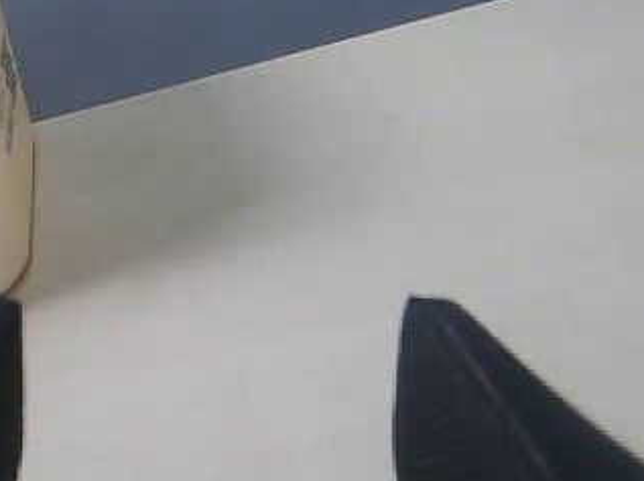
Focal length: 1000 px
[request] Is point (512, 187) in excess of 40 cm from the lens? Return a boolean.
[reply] true
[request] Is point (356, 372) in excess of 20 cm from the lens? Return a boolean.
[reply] true
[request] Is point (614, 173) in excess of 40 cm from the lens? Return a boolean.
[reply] true
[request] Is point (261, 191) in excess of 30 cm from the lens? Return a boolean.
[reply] true
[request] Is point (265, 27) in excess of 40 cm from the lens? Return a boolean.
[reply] true
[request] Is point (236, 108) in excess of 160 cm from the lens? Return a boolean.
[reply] false
